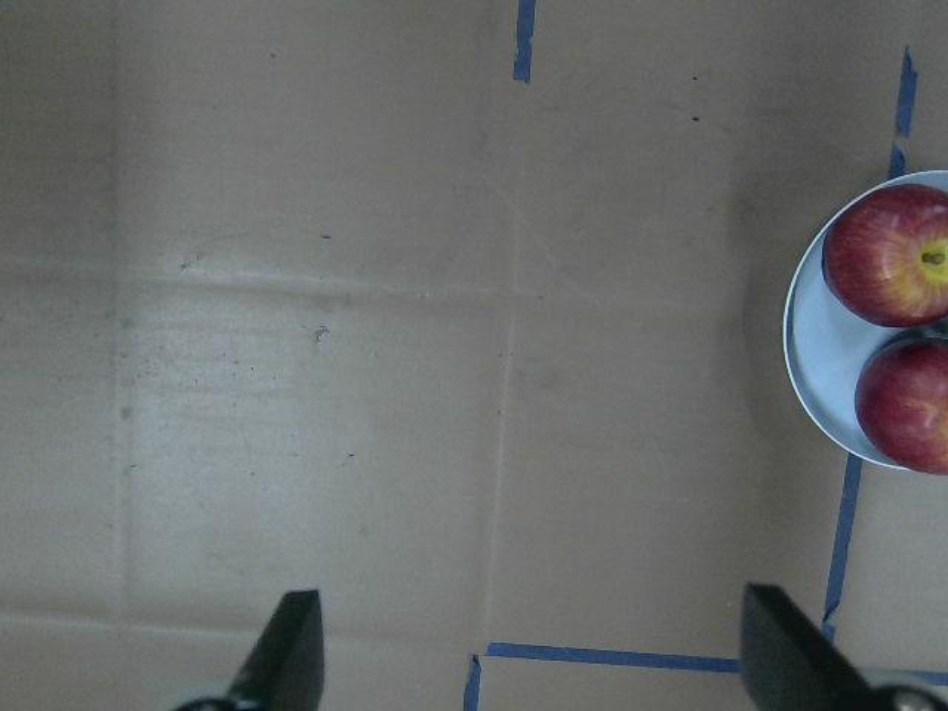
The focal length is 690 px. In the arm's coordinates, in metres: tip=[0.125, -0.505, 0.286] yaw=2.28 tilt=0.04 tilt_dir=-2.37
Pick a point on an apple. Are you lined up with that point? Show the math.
Apple: pixel (886, 245)
Where the gripper would land: (500, 417)
Offset right in the picture ≈ 0.204 m
Offset up in the picture ≈ 0.099 m
Picture right, in the arm's axes = (cos(yaw), sin(yaw)) = (cos(2.28), sin(2.28)) = (-0.651, 0.759)
Picture up, in the arm's axes = (-sin(yaw), cos(yaw)) = (-0.759, -0.651)
Move = offset right × picture right + offset up × picture up = 0.204 × (-0.651, 0.759) + 0.099 × (-0.759, -0.651) = (-0.208, 0.090) m
Goal = tip + move = (0.125, -0.505) + (-0.208, 0.090) = (-0.083, -0.415) m
Length of the move = √((-0.208)² + 0.090²) = 0.227 m
Lined up (within 0.02 m)? 0.227 ≥ 0.02, so no
